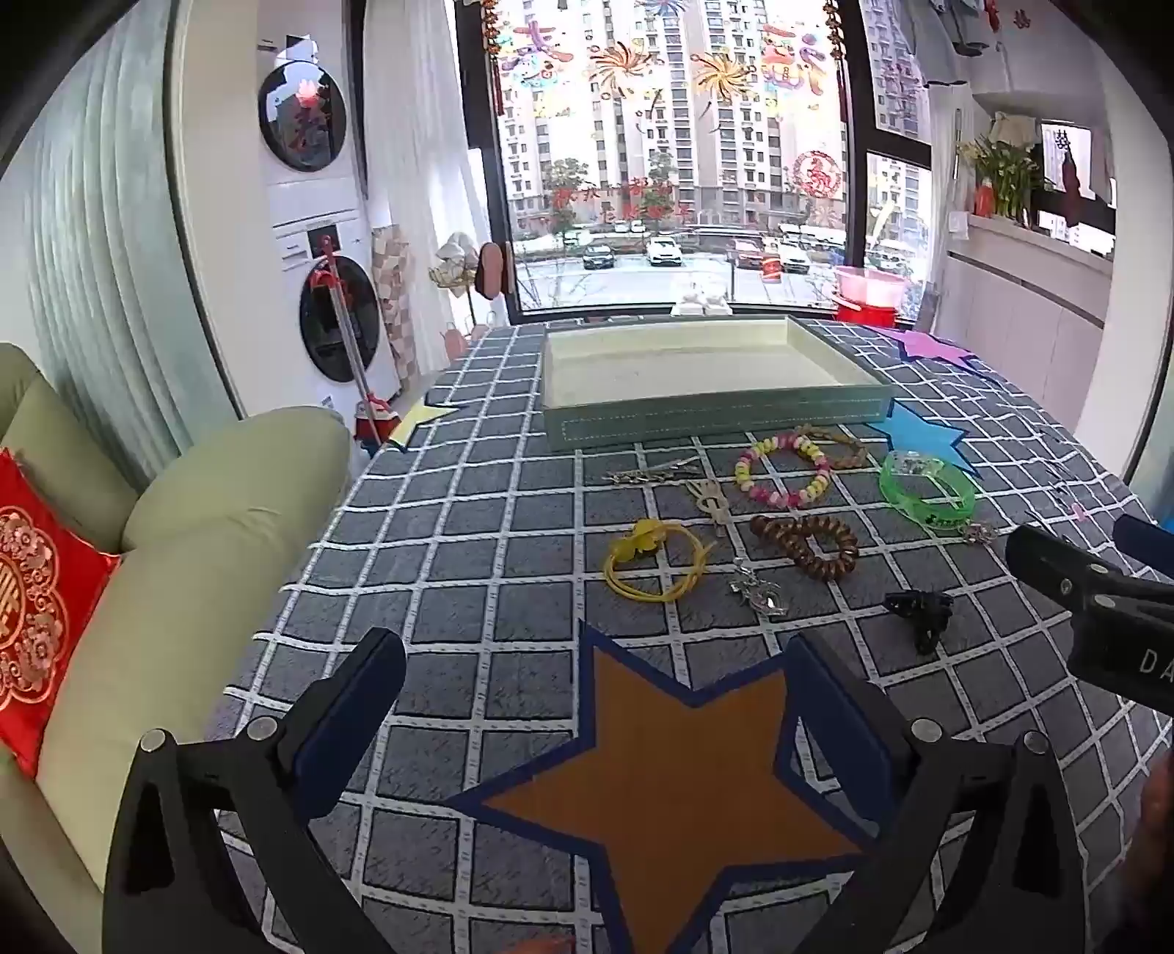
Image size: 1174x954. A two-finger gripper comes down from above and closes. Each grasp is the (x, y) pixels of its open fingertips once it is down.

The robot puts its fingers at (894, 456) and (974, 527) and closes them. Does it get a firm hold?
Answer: Yes

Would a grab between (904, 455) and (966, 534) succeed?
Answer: Yes

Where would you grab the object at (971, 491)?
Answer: [[871, 469], [977, 498]]

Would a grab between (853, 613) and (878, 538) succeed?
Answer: No

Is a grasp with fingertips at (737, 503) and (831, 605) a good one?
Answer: Yes

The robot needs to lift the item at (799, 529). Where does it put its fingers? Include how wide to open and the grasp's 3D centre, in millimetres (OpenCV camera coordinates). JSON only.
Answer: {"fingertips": [[781, 580], [816, 512]], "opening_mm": 61, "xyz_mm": [111, 22, 222]}

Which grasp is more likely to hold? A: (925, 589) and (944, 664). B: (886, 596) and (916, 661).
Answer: A

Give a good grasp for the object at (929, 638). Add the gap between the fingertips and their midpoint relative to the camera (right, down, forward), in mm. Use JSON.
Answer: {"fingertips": [[866, 600], [953, 642]], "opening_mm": 54, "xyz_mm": [153, 58, 173]}

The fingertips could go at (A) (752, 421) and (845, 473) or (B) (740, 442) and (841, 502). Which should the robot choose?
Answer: B

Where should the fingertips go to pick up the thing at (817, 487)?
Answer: [[723, 460], [842, 486]]

